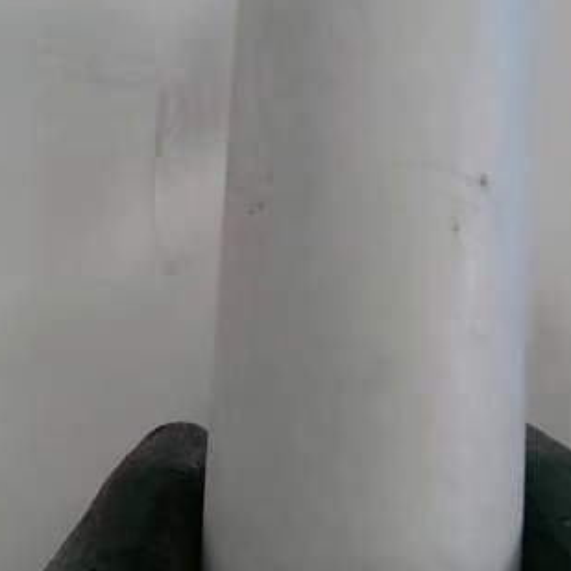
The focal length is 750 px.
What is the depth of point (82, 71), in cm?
28.5
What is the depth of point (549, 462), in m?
0.074
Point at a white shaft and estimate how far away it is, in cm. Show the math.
Location: (366, 466)
Edge pixels: (216, 361), (521, 366)
Span in pixels = sqrt((521 - 216)^2 + (366 - 361)^2) = 305 px
Actual span ≈ 2.8 cm
Distance from the camera = focal length * actual span / span in pixels = 750 * 2.8 / 305 = 6.9 cm
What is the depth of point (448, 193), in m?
0.065
